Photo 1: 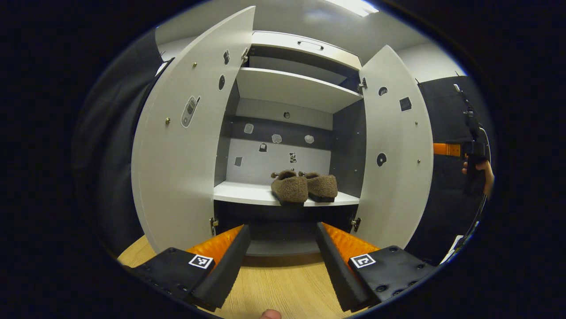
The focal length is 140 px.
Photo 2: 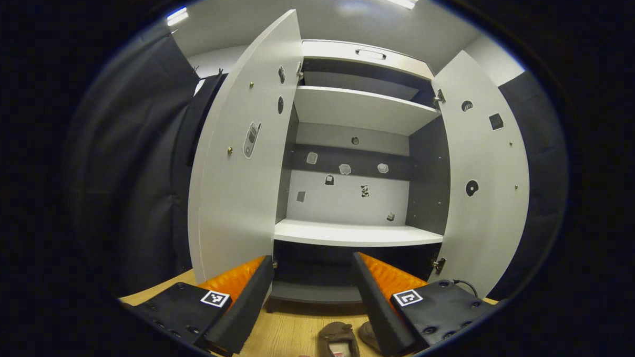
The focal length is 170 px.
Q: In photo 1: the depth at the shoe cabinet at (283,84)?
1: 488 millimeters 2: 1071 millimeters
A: 1
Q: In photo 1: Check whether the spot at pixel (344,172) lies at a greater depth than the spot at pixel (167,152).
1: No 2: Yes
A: 2
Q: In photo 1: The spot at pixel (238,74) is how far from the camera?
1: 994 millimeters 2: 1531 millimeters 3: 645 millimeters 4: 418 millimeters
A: 4
